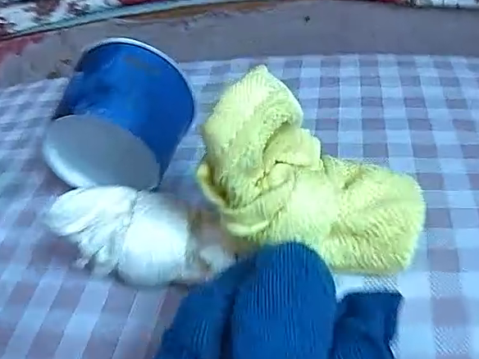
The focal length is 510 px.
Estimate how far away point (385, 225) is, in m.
0.197
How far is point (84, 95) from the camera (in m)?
0.232
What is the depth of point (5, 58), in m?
0.494
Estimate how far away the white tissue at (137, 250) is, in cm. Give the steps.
Real size ≈ 4.1 cm
Edge pixels: (131, 284), (148, 192)
Size in pixels = √((148 - 131)² + (284 - 192)²) = 94 px
Distance = focal length · real size / size in pixels = 510 · 4.1 / 94 = 22.2 cm
